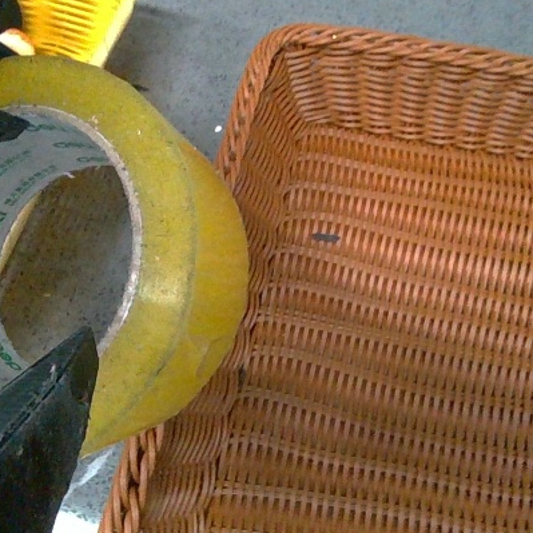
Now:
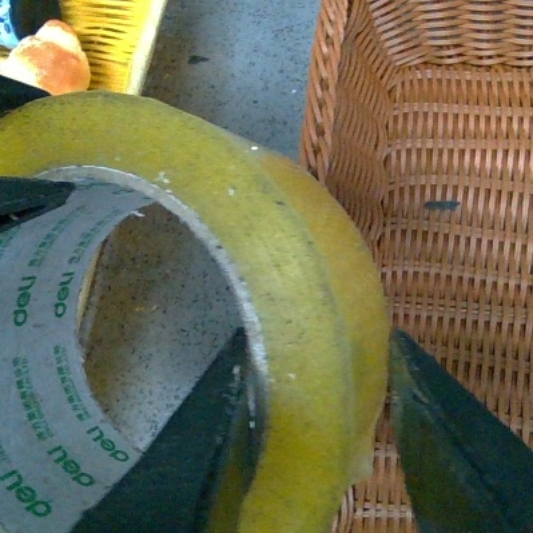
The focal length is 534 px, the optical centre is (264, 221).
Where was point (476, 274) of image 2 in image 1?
[345, 297]
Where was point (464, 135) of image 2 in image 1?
[351, 185]
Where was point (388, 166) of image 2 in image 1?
[286, 200]
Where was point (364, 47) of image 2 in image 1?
[280, 100]
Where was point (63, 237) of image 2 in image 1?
[8, 182]
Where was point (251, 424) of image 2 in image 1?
moved
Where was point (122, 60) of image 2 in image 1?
hidden
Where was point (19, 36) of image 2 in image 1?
out of view
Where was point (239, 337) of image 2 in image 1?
on the gripper
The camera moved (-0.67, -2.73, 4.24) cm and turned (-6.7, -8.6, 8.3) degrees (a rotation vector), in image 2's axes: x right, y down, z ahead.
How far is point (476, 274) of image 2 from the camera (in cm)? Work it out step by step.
In image 1: (345, 297)
Lens distortion: small
Without the rotation = (345, 297) rotated by (6.7, 8.6, -8.3) degrees = (434, 217)
Parallax in y = 217 - 274 = -57 px
Pixels from centre = 217 - 221 = -4 px
Depth = (focal length × move down - pixels from centre × move ahead) / parallax = (534 × (-2.73) - (-4) × 4.24) / (-57) = (-1457.82 - (-16.96)) / (-57) = -1440.86 / (-57) = 25.3 cm
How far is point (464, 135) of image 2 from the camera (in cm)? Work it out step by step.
In image 1: (351, 185)
Lens distortion: small
Without the rotation = (351, 185) rotated by (6.7, 8.6, -8.3) degrees = (427, 100)
Parallax in x = 427 - 464 = -37 px
Pixels from centre = 427 - 264 = 163 px
Depth = (focal length × move right - pixels from centre × move ahead) / parallax = (534 × (-0.67) - 163 × 4.24) / (-37) = (-357.78 - 691.12) / (-37) = -1048.9 / (-37) = 28.3 cm
